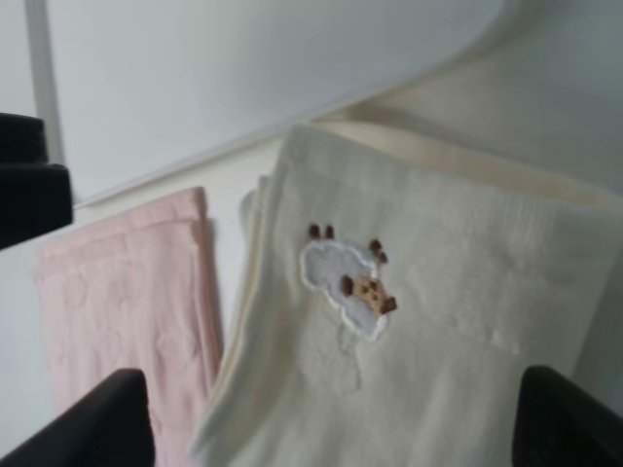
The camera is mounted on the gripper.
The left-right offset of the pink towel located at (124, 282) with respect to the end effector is 5.1 inches to the left.
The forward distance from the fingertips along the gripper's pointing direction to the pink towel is 10.1 inches.
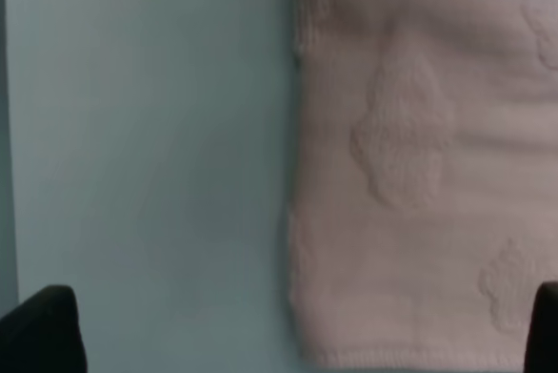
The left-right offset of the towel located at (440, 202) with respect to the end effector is 1.9 inches to the right.
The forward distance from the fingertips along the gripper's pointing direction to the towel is 2.8 inches.
